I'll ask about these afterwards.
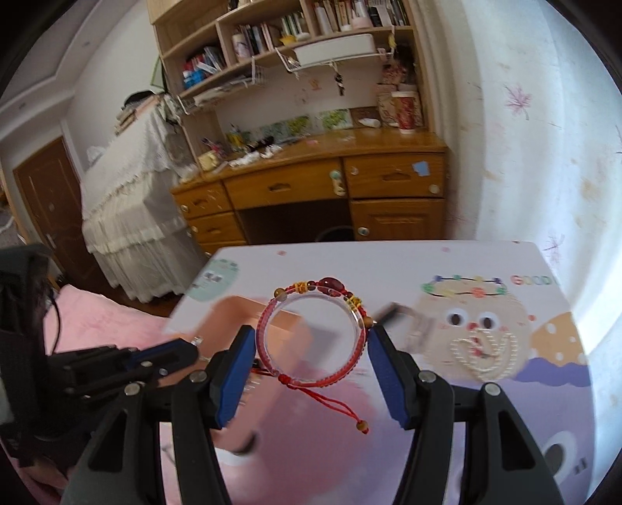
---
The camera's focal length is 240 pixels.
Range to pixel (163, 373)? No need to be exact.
13 cm.

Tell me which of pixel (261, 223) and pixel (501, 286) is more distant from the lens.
Pixel (261, 223).

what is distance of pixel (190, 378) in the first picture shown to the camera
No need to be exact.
7 cm.

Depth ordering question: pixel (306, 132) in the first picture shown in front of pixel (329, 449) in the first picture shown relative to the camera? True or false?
False.

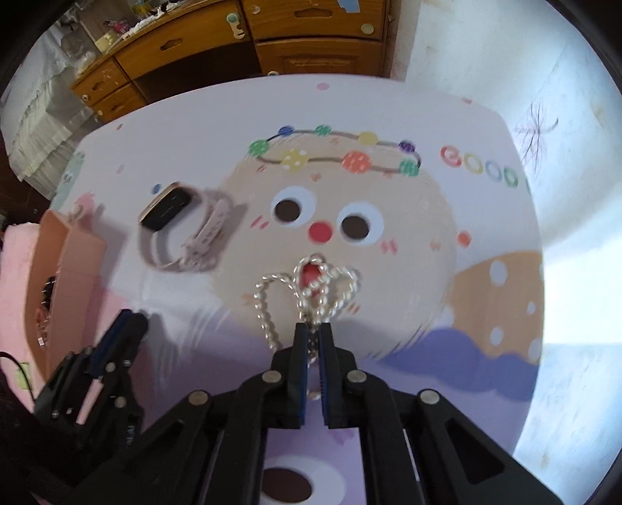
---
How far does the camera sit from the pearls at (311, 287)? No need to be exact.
15 cm.

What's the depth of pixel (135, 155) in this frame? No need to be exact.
19 cm.

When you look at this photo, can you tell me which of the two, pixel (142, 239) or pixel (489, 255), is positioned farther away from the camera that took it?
Pixel (142, 239).

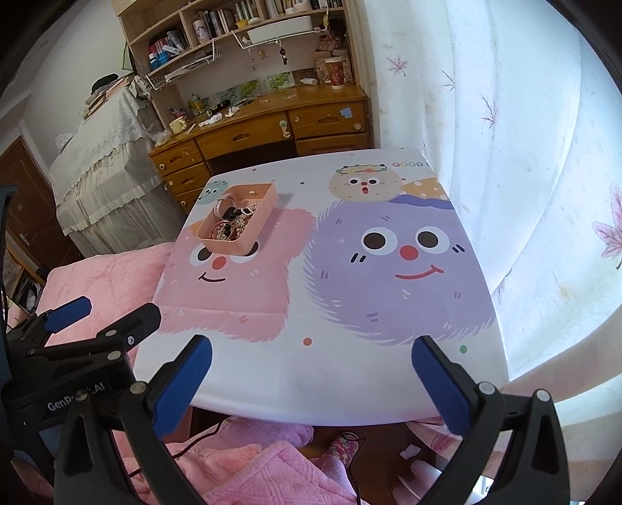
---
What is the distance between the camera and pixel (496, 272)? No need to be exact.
29 cm.

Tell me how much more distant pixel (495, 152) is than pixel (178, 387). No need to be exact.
15 cm.

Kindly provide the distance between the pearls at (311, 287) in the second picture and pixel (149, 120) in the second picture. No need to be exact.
30 cm.

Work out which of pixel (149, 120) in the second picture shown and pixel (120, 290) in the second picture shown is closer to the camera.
Pixel (120, 290) in the second picture shown.

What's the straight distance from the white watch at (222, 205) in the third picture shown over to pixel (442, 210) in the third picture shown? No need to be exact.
49 cm.

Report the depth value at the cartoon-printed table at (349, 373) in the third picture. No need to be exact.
30 cm.

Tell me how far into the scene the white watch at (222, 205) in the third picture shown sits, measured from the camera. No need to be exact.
52 cm.

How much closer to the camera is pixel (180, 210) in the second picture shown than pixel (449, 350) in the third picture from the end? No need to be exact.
6 cm.

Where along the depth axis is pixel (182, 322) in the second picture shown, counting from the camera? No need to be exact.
15 cm.

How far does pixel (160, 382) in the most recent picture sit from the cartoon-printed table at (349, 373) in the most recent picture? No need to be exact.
27 cm.

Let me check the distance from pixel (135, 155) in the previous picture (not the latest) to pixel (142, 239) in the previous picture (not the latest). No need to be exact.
12 cm.

